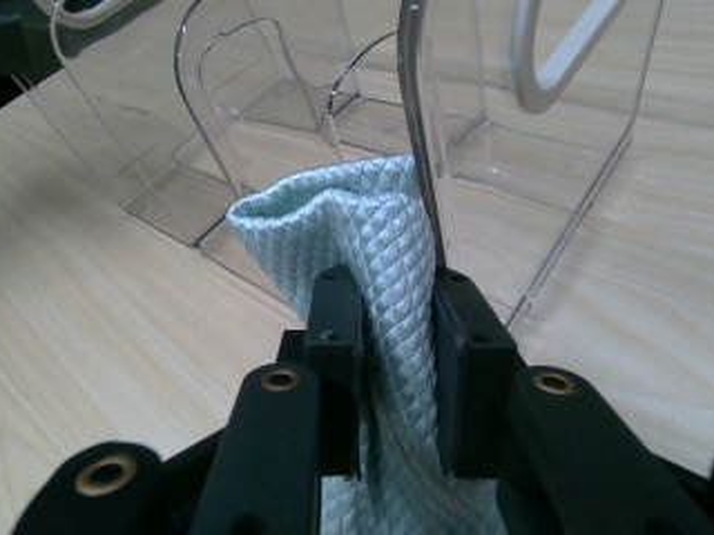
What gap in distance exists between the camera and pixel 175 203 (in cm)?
29.0

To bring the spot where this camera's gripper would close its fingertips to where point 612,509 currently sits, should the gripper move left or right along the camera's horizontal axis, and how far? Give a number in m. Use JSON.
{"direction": "right", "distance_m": 0.019}

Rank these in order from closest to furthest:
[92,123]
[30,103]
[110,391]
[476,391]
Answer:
1. [476,391]
2. [110,391]
3. [92,123]
4. [30,103]

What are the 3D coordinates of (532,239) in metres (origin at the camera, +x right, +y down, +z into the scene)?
(0.074, -0.012, 0.209)

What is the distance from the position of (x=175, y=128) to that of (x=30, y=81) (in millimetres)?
134

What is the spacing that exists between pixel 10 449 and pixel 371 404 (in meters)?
0.203

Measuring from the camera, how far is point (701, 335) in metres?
0.167

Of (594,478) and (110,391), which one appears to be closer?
(594,478)

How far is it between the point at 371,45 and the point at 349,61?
21mm

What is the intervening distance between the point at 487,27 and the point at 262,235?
0.942 feet

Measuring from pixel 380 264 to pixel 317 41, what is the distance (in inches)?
13.28

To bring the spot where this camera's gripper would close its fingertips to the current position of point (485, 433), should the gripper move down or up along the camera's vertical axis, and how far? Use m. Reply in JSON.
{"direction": "down", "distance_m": 0.019}

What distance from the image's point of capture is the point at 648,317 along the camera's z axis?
17.5 centimetres

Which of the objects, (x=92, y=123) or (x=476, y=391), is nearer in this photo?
(x=476, y=391)

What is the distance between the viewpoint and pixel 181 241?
10.45 inches

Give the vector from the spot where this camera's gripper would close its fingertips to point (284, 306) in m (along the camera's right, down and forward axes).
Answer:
(-0.038, 0.011, 0.107)

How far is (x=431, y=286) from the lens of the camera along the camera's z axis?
9.5 cm

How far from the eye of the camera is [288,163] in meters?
0.285

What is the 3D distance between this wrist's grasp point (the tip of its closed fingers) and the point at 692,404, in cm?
11.4

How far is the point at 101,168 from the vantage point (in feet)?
1.109

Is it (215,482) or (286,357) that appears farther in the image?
(286,357)

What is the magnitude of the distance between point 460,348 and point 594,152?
0.196 m

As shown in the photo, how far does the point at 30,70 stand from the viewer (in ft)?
0.692

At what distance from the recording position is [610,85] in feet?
0.847

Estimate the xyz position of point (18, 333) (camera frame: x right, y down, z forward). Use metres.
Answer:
(-0.181, 0.035, 0.252)

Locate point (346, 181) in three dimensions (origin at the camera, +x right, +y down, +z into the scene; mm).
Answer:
(-2, -20, 113)

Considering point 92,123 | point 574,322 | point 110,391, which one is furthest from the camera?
point 92,123
